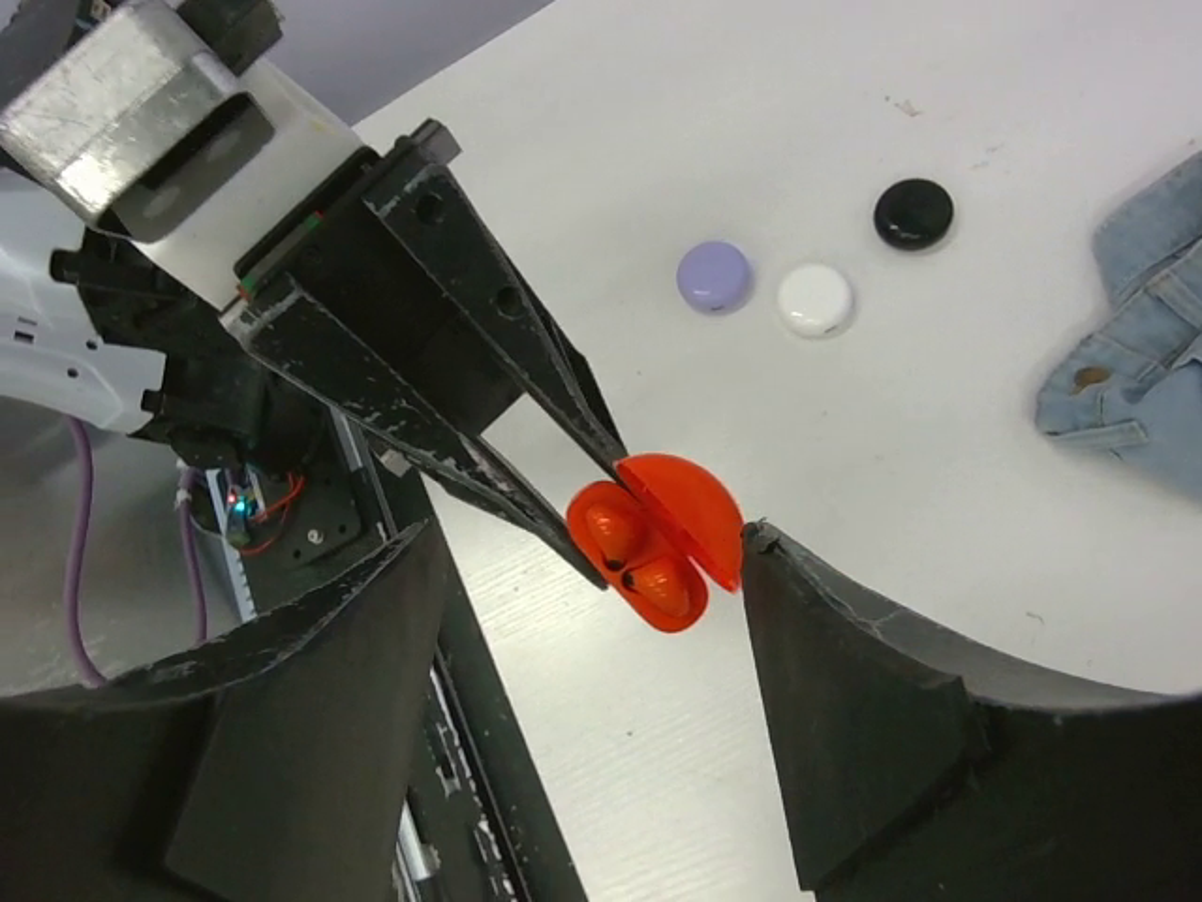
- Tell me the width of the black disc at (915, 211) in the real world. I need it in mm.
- 48 mm
